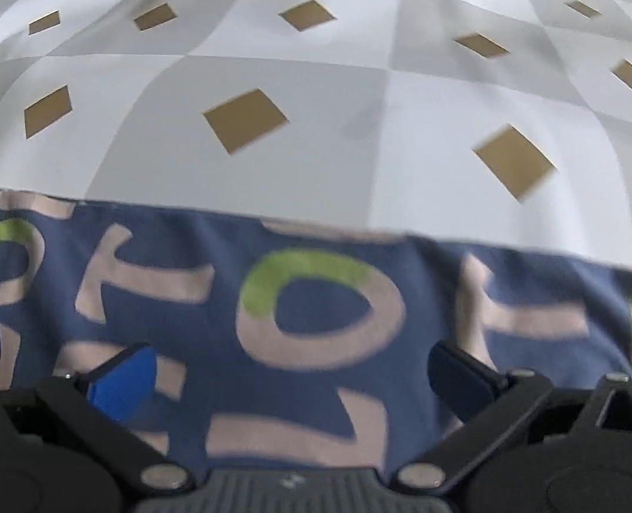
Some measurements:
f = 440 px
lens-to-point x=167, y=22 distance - 15.5 inches
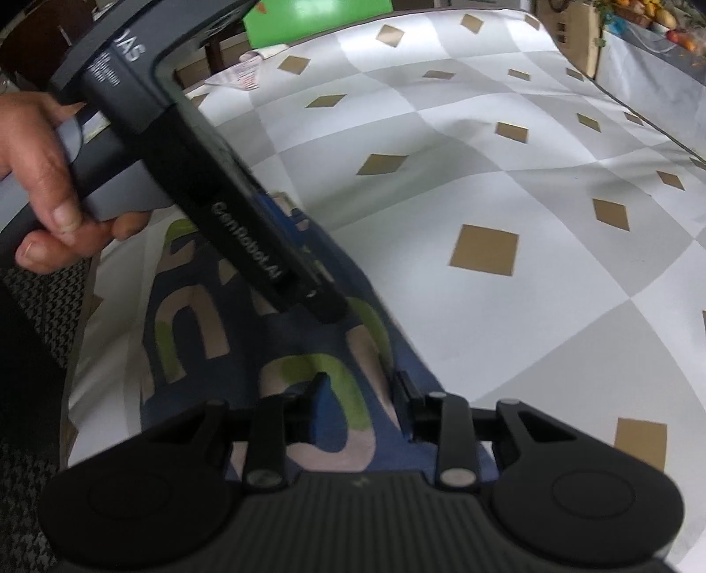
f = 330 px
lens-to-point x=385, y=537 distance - 1.6 inches
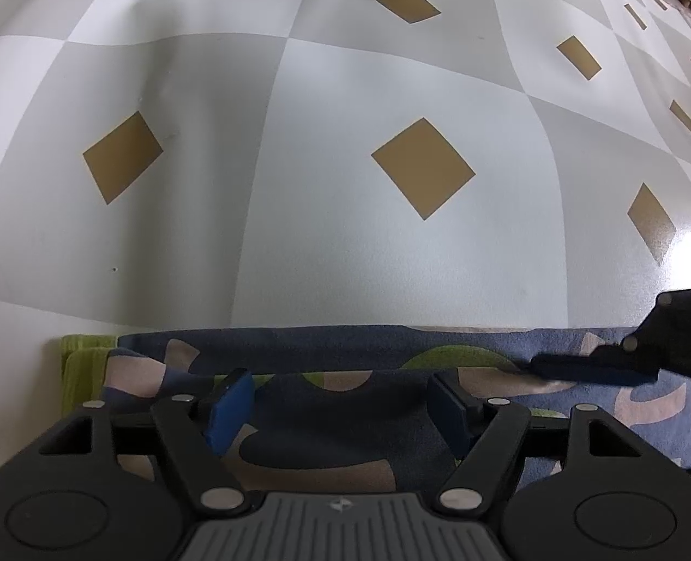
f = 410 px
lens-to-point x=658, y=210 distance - 8.8 inches
